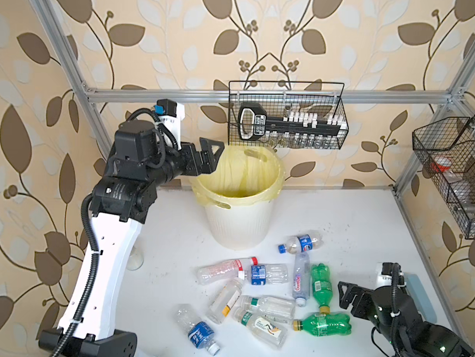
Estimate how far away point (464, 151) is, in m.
0.856
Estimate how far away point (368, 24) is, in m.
0.787
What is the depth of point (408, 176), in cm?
118.4
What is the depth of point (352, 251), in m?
1.029
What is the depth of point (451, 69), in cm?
87.6
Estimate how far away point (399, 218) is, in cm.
112.1
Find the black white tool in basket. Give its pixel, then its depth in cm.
(255, 124), 85.3 cm
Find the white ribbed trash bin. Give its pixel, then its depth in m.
(247, 226), 0.924 m
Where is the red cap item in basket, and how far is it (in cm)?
(442, 163), 81.7 cm
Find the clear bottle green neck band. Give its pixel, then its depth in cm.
(278, 310), 87.7 cm
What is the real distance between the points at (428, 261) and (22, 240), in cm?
127.4
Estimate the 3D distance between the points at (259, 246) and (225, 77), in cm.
57.6
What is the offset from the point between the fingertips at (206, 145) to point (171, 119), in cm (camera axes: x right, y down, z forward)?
-5.4, -2.6, -10.0
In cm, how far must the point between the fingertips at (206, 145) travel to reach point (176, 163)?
12.6
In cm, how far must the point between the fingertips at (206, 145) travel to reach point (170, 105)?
13.6
